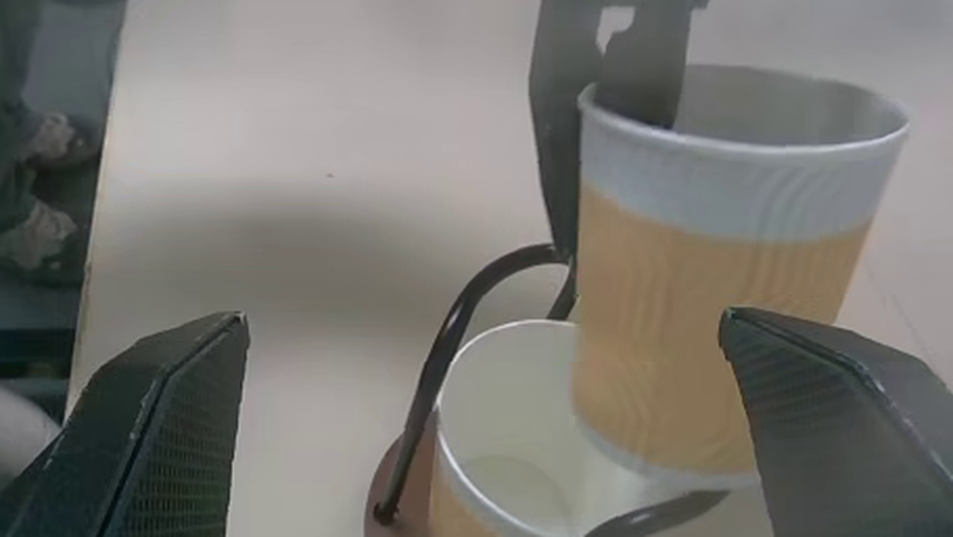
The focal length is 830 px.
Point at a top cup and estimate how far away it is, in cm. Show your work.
Position in the image: (745, 207)
Edge pixels: (580, 273), (850, 282)
Span in pixels = sqrt((850 - 580)^2 + (282 - 273)^2) = 270 px
Physical span ≈ 5.5 cm
Distance from the camera = focal length * physical span / span in pixels = 830 * 5.5 / 270 = 16.9 cm
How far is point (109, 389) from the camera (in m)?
0.077
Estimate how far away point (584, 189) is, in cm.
18.2
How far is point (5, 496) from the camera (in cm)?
6.6
